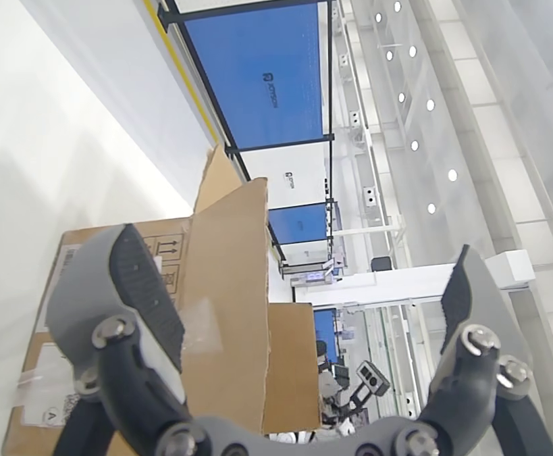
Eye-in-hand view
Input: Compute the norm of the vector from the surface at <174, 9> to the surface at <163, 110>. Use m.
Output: 0.680 m.
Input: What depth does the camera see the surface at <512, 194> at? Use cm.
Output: 601.4 cm.
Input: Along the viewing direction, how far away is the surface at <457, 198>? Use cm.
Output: 731.1 cm.
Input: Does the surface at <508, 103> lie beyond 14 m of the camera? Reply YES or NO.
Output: NO.
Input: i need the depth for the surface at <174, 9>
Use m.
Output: 2.172 m.
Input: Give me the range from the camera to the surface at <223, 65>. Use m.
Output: 2.559 m.
